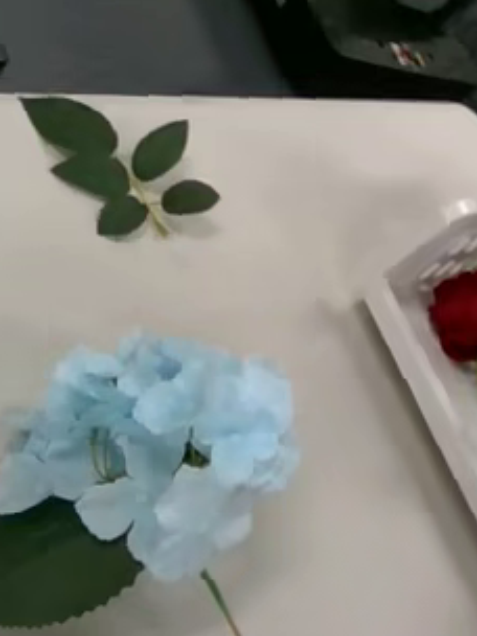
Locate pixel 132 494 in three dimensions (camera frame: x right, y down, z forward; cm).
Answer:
(-4.9, 8.3, 39.9)

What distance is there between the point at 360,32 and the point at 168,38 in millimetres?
584

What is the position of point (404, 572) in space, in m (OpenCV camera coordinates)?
(0.117, 0.178, 0.588)

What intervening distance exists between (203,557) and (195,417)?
6.8cm

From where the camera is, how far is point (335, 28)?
7.179 feet

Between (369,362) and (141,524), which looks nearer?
(141,524)

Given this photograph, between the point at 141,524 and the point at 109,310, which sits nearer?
the point at 141,524

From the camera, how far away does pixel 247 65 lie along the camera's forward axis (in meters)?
2.198

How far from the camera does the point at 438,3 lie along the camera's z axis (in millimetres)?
2407

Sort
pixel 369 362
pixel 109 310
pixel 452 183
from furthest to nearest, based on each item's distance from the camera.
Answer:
1. pixel 452 183
2. pixel 369 362
3. pixel 109 310

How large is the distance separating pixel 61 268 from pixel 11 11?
4.739 feet

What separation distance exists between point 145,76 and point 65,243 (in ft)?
4.856

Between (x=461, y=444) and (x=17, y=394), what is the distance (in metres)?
0.333

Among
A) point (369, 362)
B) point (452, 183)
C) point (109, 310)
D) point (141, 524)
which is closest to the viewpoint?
point (141, 524)

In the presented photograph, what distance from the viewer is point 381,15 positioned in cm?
240.6

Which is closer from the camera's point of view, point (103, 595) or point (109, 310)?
point (103, 595)

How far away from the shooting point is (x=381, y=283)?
670mm

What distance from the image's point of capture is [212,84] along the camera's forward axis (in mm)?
2069

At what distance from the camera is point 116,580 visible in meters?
0.403

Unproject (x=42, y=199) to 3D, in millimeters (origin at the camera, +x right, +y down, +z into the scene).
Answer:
(-132, -81, 558)

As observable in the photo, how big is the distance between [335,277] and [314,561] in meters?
0.248

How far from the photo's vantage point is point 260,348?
0.609 meters

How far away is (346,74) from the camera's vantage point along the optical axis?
7.299 ft
